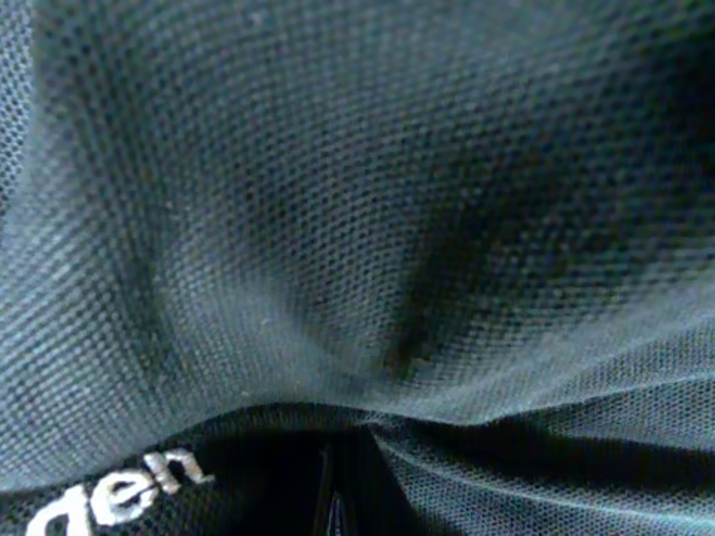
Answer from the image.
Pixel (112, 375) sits 7.0 centimeters from the camera.
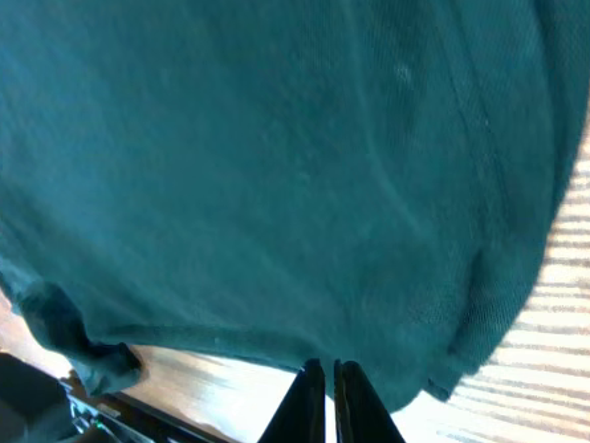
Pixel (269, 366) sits 24.3 centimeters from the camera.
